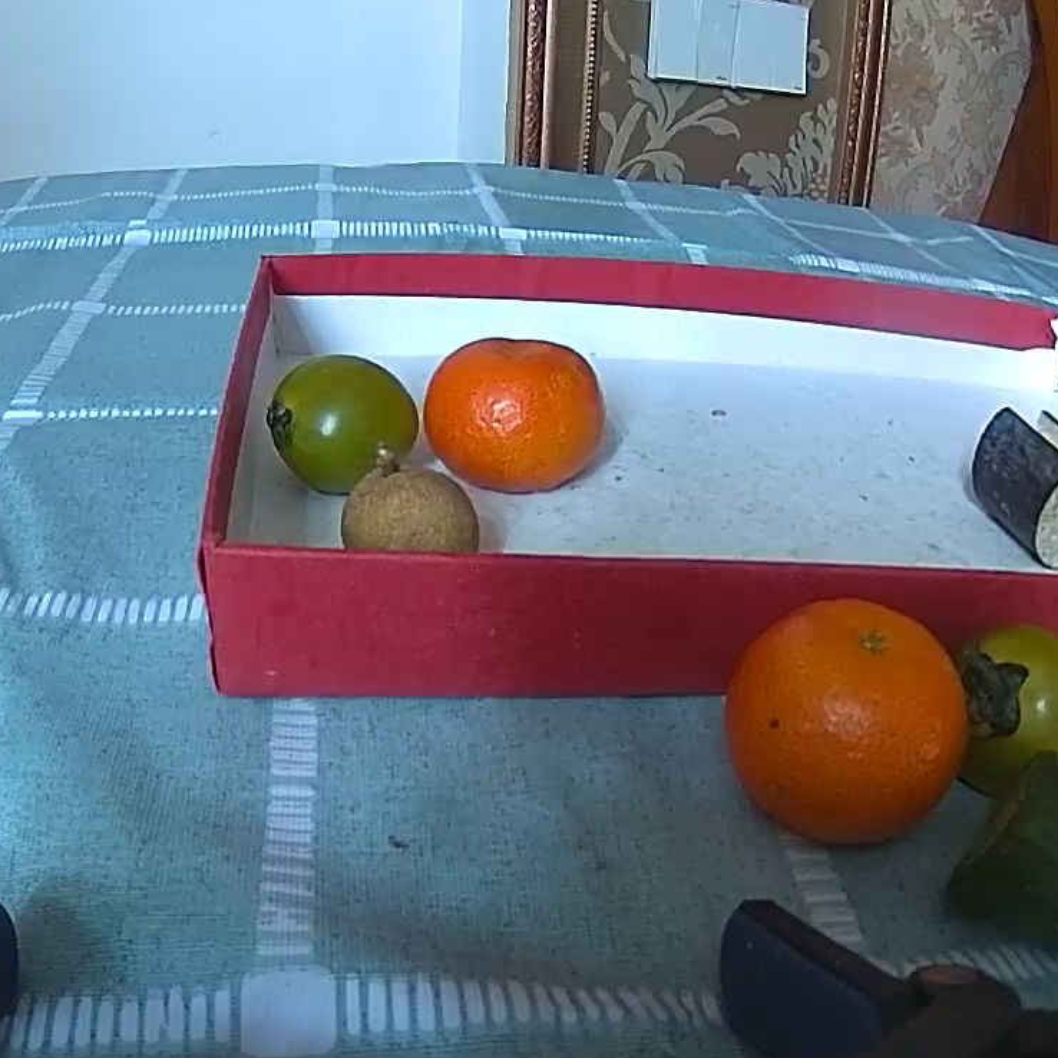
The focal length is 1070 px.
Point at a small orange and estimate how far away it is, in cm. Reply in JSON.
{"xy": [842, 698], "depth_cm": 16.0}
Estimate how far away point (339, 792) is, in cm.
18.6
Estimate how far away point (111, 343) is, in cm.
36.4
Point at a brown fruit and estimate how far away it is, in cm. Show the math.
Position in the image: (396, 511)
Edge pixels: (345, 498), (470, 504)
Size in the image = √((470 - 345)² + (504 - 498)²) = 125 px
Actual size ≈ 2.6 cm
Distance from the camera = focal length × actual size / size in the image = 1070 × 2.6 / 125 = 22.3 cm
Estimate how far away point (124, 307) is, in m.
0.39
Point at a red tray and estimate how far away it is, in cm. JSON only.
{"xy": [794, 427], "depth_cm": 30.7}
